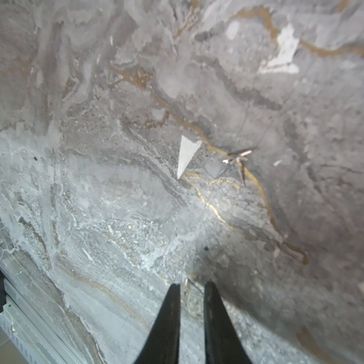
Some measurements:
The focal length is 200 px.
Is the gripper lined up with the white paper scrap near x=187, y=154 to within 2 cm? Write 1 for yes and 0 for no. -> 0
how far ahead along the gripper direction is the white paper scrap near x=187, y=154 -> Approx. 24 mm
